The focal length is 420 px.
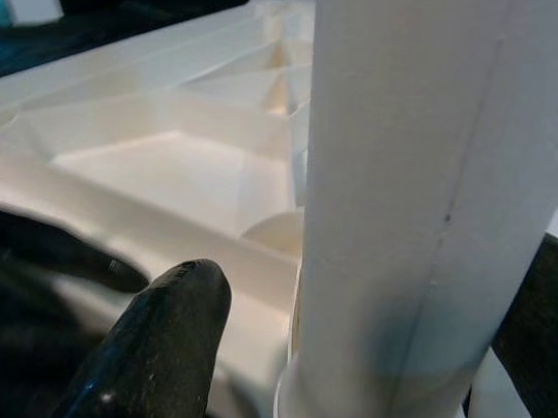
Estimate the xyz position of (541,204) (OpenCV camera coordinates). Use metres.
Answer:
(0.039, -0.001, 0.060)

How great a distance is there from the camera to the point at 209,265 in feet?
0.297

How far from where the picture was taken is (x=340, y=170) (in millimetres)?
61

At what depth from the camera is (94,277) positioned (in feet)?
0.561

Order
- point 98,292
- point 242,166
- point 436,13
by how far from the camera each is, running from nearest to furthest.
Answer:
1. point 436,13
2. point 98,292
3. point 242,166

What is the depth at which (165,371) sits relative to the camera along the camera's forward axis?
6.7cm

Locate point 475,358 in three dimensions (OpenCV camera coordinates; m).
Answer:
(0.037, 0.028, 0.078)

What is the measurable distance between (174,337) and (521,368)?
2.37 inches

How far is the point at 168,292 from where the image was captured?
77mm

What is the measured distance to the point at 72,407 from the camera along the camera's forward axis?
5.9cm

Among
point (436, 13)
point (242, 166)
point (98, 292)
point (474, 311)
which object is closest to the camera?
point (436, 13)

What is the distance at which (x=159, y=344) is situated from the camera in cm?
6.8

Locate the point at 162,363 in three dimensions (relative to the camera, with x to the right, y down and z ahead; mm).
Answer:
(-18, 24, 67)

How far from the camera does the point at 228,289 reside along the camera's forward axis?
91 mm

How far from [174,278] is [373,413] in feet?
0.153

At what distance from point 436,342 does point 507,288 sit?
0.051 ft

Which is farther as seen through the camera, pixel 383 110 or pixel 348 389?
pixel 348 389

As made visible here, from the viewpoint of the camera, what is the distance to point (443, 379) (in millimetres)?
77

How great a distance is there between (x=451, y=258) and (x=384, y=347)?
0.021 metres

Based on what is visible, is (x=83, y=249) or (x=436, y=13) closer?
(x=436, y=13)

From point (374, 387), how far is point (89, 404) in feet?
0.156

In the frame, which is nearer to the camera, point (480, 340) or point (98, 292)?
point (480, 340)

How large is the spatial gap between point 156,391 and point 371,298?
3.6cm
